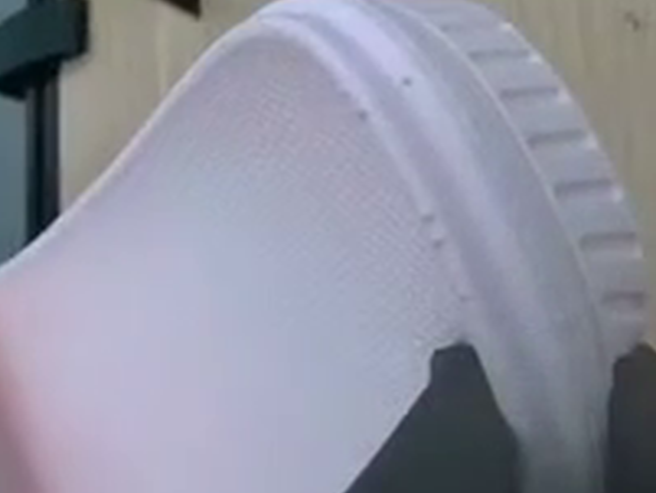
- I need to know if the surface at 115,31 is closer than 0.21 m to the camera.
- no
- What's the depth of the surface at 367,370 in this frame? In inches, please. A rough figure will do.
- ~5 in
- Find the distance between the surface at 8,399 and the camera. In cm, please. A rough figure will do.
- ~20 cm
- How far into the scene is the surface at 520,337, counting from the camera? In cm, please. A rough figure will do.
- ~10 cm
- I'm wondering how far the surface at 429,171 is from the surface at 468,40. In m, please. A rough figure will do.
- ~0.02 m
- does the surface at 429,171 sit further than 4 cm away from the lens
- yes
